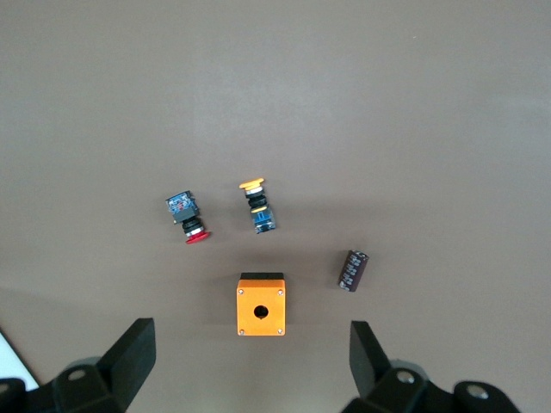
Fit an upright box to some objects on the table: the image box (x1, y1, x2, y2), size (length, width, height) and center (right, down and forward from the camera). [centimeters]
orange box: [236, 273, 286, 336]; [8.1, 7.1, 6.3]; [-2.1, 15.0, 53.1] cm
black cylindrical capacitor: [338, 250, 368, 292]; [6.5, 2.8, 2.9]; [12.5, 10.2, 54.1] cm

